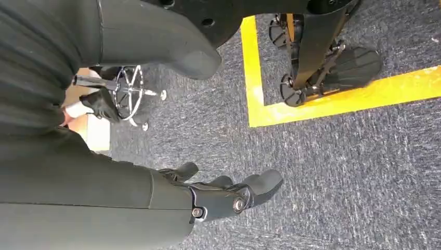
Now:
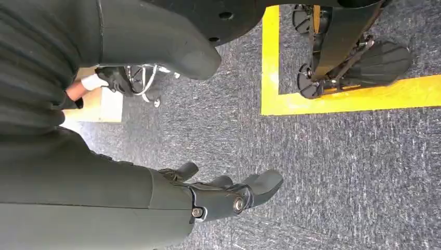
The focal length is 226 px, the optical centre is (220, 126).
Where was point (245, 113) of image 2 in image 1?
[234, 127]
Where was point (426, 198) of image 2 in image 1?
[416, 190]
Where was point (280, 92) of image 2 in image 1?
[265, 104]
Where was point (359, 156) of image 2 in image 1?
[348, 156]
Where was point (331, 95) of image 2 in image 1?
[314, 101]
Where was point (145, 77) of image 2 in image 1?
[131, 102]
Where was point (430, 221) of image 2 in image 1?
[423, 212]
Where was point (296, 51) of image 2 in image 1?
[276, 63]
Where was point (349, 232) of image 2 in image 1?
[349, 234]
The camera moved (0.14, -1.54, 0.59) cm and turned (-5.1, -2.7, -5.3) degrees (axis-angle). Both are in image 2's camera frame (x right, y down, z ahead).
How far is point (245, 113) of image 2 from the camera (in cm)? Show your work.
Same point in image 1: (234, 127)
Lens distortion: small
Corrected for the turn = (234, 127) rotated by (5.1, 2.7, 5.3) degrees = (246, 109)
Shift in y = 109 − 113 = -4 px, too small to triangulate
Estimated depth ≈ 77.8 cm
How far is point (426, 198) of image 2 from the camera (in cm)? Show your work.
Same point in image 1: (416, 190)
Lens distortion: small
Corrected for the turn = (416, 190) rotated by (5.1, 2.7, 5.3) degrees = (424, 189)
Shift in y = 189 − 198 = -9 px, too small to triangulate
Estimated depth ≈ 44.9 cm
